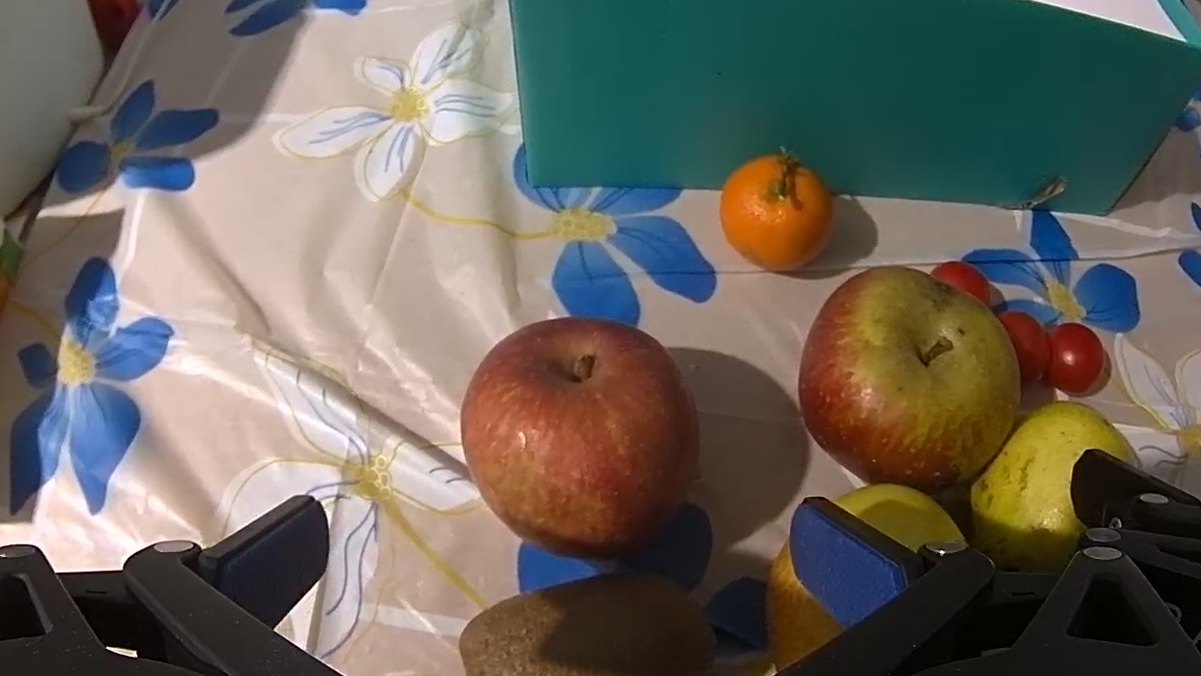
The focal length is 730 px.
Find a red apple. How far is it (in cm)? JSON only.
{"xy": [579, 435], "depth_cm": 17.1}
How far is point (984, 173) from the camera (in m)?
0.252
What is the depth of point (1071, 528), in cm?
15.5
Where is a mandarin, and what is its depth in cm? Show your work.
Position in the image: (777, 213)
Opposite edges: (727, 178), (823, 246)
Size in pixels = √((823 − 727)² + (246 − 178)²) = 118 px
True size ≈ 4.1 cm
Distance = focal length × true size ÷ size in pixels = 730 × 4.1 ÷ 118 = 25.4 cm
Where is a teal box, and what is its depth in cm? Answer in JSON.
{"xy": [826, 77], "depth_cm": 22.1}
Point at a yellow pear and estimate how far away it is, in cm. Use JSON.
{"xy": [1039, 484], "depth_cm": 16.6}
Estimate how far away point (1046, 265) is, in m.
0.258
